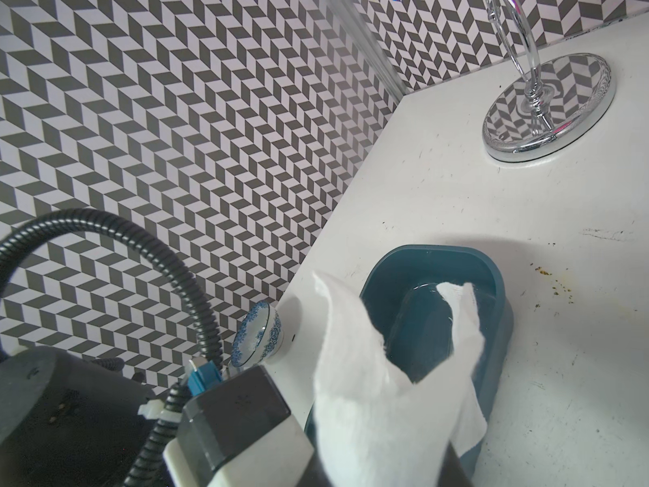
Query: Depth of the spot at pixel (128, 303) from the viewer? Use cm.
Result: From where the picture was taken, the spot at pixel (128, 303) is about 55.5 centimeters away.
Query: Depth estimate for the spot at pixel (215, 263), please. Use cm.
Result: From the viewpoint of this photo, the spot at pixel (215, 263) is 60.3 centimeters away.
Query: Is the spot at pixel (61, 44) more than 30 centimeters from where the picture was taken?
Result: Yes.
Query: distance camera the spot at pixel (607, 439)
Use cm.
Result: The spot at pixel (607, 439) appears at a camera distance of 15.3 centimeters.
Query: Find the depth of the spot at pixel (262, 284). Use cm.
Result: The distance between the lens and the spot at pixel (262, 284) is 65.3 centimeters.
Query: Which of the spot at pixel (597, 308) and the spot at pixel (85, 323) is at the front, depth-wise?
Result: Of the spot at pixel (597, 308) and the spot at pixel (85, 323), the lower depth value goes to the spot at pixel (597, 308).
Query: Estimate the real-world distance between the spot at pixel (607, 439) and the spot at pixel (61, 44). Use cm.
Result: The distance from the spot at pixel (607, 439) to the spot at pixel (61, 44) is 74.5 centimeters.
